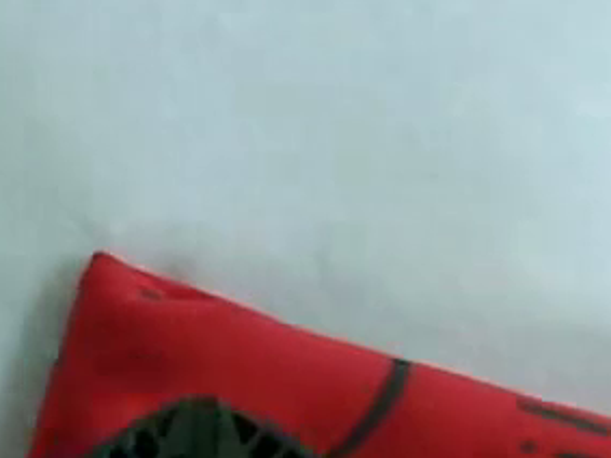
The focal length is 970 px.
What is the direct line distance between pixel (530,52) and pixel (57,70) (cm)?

7.8 centimetres

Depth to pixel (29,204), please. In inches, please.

5.7 inches

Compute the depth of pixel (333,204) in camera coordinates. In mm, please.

158 millimetres

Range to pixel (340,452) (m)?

0.148 metres

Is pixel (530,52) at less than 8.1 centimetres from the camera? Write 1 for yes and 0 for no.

0

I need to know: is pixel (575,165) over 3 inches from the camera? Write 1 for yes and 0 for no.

1

